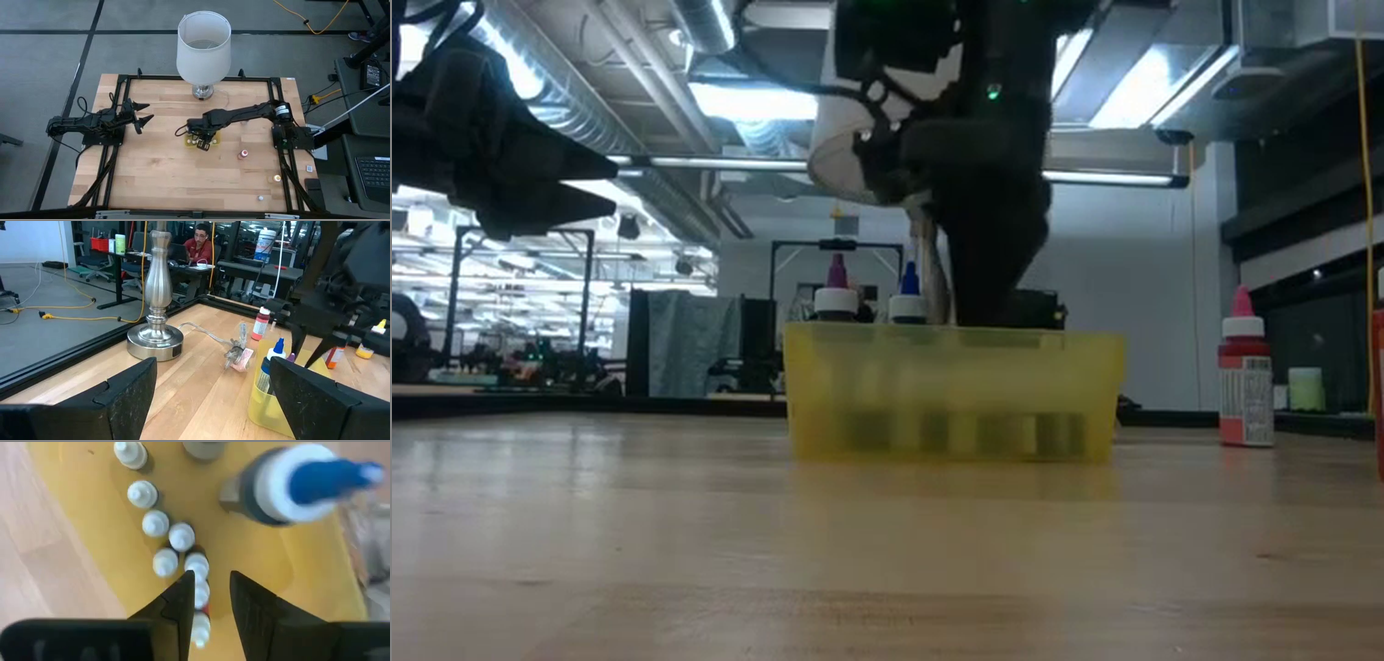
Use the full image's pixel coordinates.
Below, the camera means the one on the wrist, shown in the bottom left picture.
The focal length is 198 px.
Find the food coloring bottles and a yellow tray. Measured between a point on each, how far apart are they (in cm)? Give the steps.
Food coloring bottles: pixel (181, 536), depth: about 13.3 cm
Yellow tray: pixel (286, 563), depth: about 18.2 cm
Gap in the image plane: about 9.6 cm
Depth gap = 18.2 - 13.3 = 4.9 cm
Distance = sqrt(gap in the image plane^2 + depth gap^2) = sqrt(9.6^2 + 4.9^2) = 10.8 cm
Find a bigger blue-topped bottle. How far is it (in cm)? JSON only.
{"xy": [304, 481], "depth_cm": 6.4}
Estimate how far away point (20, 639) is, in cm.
3.4
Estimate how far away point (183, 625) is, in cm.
6.4
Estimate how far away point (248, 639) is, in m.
0.082
